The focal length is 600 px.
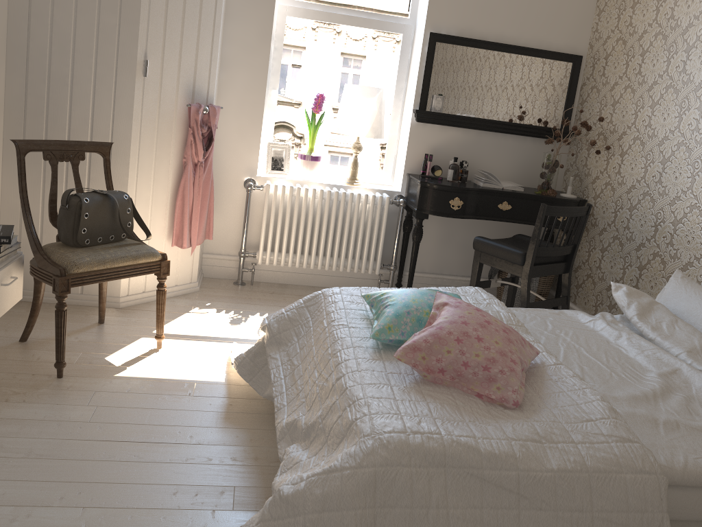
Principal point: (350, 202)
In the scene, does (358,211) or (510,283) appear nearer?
(510,283)

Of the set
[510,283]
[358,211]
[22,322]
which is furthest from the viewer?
[358,211]

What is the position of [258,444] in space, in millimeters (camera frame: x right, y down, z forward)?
(-328, 861, 2149)

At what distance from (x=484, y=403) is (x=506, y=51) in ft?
9.41

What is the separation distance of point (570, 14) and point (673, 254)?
1776 millimetres

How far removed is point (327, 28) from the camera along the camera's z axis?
401 centimetres

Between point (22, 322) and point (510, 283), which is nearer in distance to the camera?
point (22, 322)

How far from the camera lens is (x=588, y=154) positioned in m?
3.88

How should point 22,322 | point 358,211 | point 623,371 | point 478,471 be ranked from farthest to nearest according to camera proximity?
point 358,211 → point 22,322 → point 623,371 → point 478,471

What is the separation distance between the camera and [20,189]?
8.48 ft

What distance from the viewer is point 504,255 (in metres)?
3.23

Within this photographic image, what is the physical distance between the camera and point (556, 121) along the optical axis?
13.4ft

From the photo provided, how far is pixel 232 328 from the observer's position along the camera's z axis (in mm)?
3153

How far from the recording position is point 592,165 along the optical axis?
382 cm

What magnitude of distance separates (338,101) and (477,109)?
930mm

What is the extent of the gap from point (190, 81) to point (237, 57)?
1.64 ft

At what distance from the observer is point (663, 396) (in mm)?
1824

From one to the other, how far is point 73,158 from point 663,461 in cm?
257

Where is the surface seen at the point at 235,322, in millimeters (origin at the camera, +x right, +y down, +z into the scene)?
(-619, 640, 3241)

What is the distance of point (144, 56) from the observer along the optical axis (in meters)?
3.06

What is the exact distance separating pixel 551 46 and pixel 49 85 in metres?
3.02

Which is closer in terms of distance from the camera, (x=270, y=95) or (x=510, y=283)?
(x=510, y=283)

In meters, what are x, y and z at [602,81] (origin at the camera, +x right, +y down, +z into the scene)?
(1.59, -0.76, 3.81)
